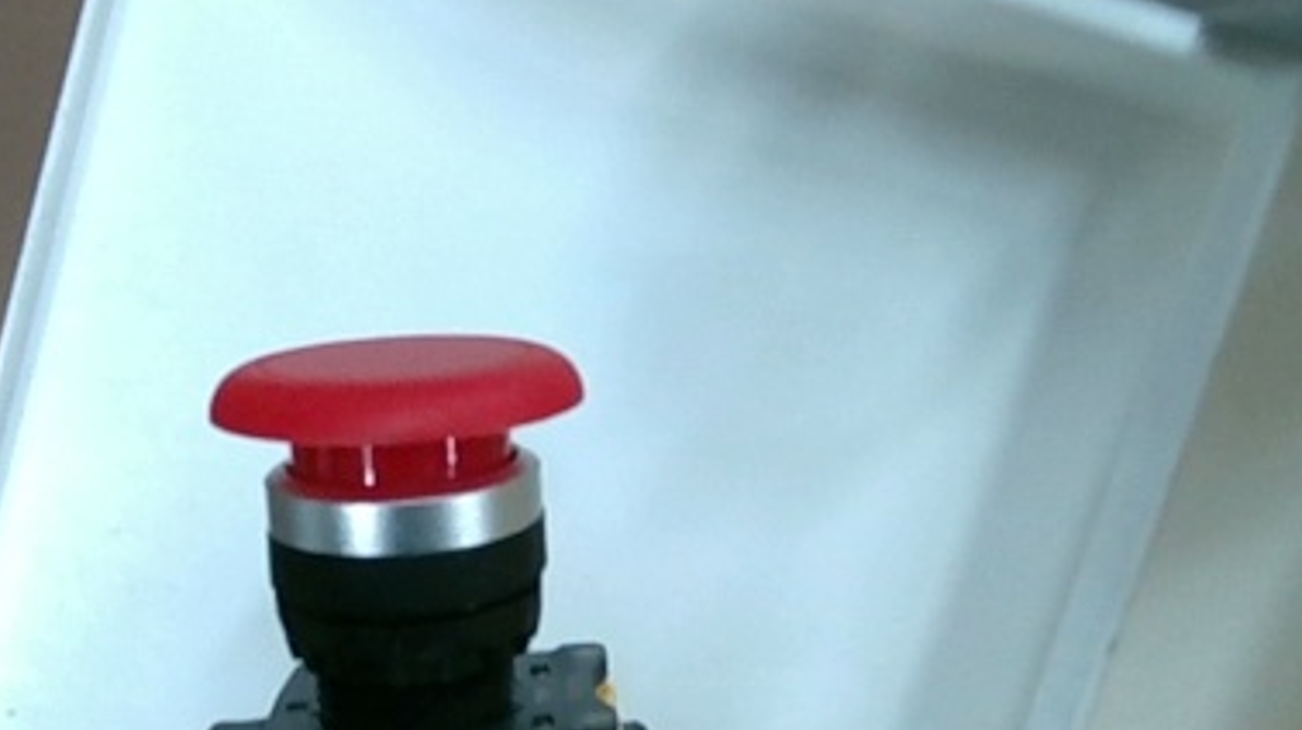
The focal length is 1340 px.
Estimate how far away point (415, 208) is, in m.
0.244
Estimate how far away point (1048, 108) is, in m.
0.238
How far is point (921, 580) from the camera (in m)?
0.258
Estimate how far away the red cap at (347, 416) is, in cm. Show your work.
Real span ~ 3.5 cm
Edge pixels: (211, 416), (545, 416)
Span in the image = 545 - 211 = 334 px
Distance = focal length * real span / span in the image = 1340 * 3.5 / 334 = 14.0 cm
